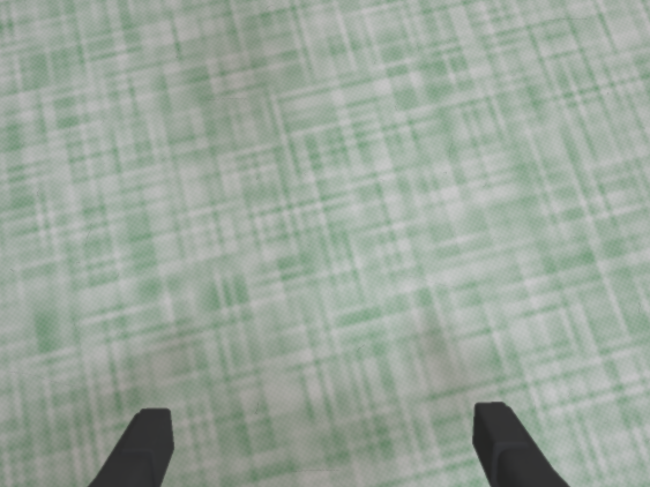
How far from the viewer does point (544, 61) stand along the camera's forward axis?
0.289 metres

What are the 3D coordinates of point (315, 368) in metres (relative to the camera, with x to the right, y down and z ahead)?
(-0.004, 0.055, 0.257)

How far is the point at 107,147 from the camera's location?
27.6cm

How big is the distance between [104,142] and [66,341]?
3.72 inches

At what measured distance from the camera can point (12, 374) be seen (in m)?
0.253

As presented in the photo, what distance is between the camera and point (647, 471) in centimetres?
25.1

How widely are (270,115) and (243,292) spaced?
0.284ft

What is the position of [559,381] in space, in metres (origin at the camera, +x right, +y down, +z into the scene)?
(0.102, 0.060, 0.258)

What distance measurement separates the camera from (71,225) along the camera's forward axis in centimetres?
26.8

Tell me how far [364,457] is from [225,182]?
13.7cm

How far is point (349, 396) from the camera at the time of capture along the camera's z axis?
255 millimetres

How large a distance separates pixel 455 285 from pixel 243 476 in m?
0.124

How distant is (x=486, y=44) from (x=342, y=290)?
0.143 meters

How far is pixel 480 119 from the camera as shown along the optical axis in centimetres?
28.2

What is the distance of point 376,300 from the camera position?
0.263 meters

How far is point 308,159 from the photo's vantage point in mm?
277

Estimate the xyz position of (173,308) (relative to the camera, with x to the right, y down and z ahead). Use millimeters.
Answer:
(-68, 29, 261)
